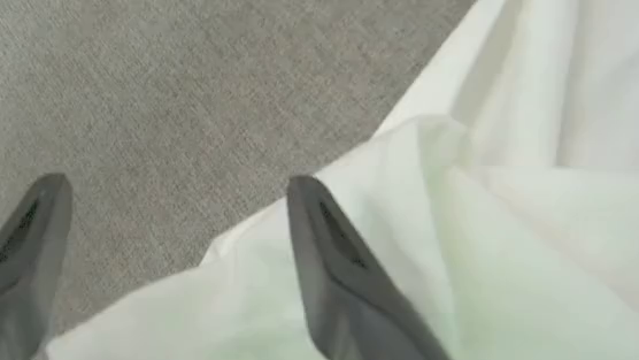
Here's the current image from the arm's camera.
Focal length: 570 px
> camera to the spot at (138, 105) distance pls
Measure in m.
0.194 m
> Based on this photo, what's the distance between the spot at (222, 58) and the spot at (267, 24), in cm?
1.9 cm
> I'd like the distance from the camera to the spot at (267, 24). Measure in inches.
7.4 in
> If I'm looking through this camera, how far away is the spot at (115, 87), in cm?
19.8 cm
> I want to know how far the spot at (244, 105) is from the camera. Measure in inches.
7.2 in
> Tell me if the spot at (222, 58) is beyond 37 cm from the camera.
No
